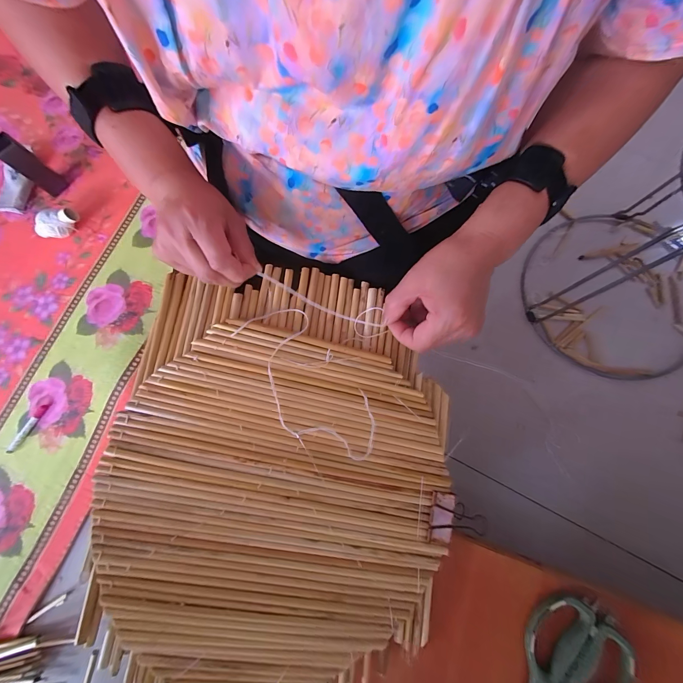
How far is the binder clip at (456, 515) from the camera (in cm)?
32.1
